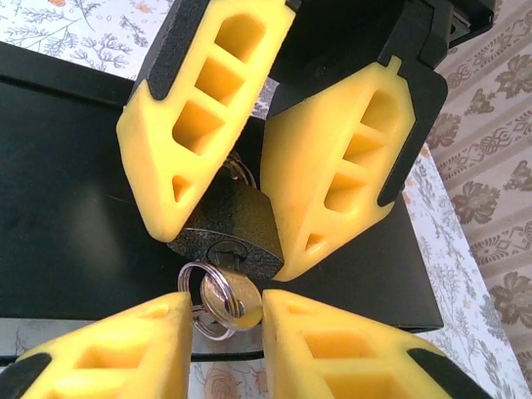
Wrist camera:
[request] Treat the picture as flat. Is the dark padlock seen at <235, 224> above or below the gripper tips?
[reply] Above
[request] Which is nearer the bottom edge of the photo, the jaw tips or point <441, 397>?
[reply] Point <441, 397>
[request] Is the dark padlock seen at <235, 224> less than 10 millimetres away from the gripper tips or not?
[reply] No
